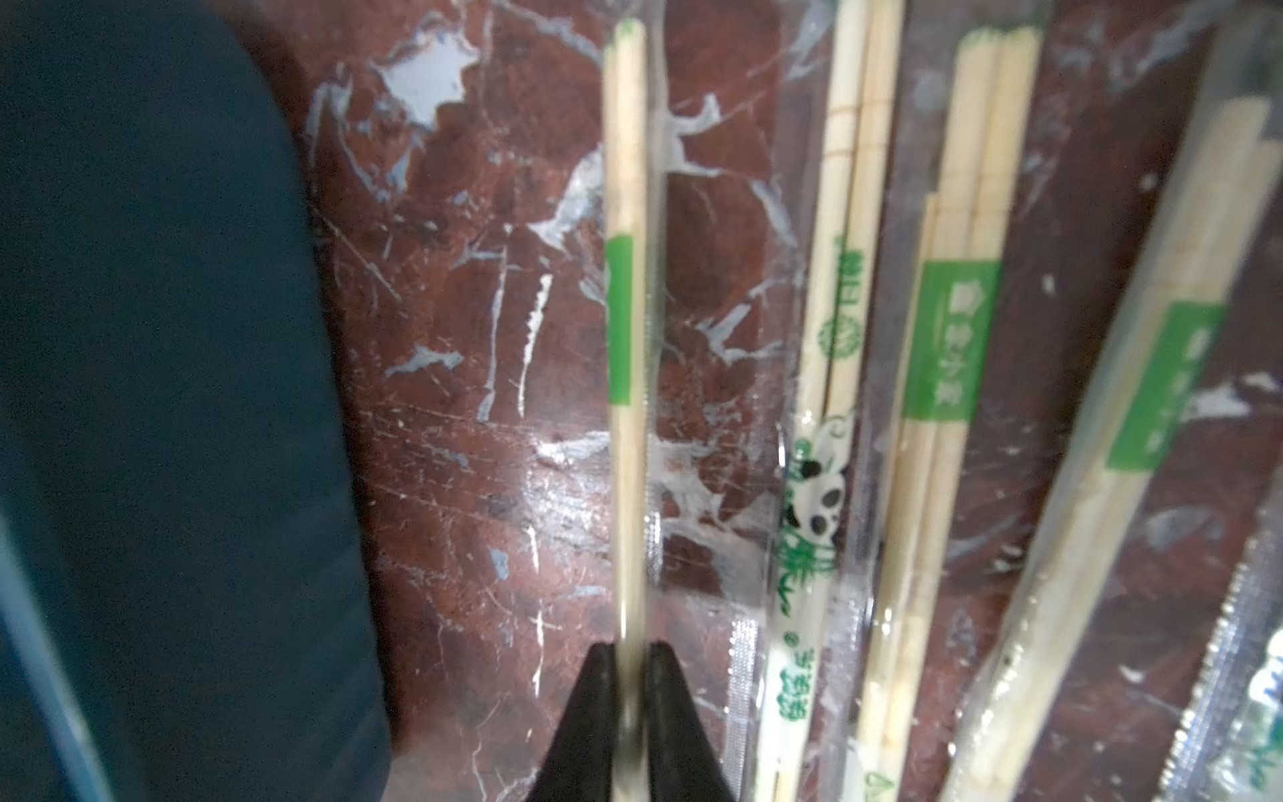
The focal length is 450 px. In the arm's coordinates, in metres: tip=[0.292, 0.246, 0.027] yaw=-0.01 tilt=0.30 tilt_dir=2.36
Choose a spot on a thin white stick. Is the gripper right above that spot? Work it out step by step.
Thin white stick: at (625, 51)
Going straight down, the gripper lands at: (649, 597)
Error right in the image ≈ -0.005 m
Error up in the image ≈ 0.109 m
Image right, in the arm's axes = (cos(yaw), sin(yaw)) = (cos(-0.01), sin(-0.01)) = (1.000, -0.010)
Image up, in the arm's axes = (-sin(yaw), cos(yaw)) = (0.010, 1.000)
Move = error right * image right + error up * image up = -0.005 * (1.000, -0.010) + 0.109 * (0.010, 1.000) = (-0.004, 0.109) m
New position = tip + move = (0.292, 0.246) + (-0.004, 0.109) = (0.288, 0.355) m
Distance to move = sqrt((-0.004)^2 + 0.109^2) = 0.109 m
Lined up (within 0.02 m)? 0.109 >= 0.02, so no
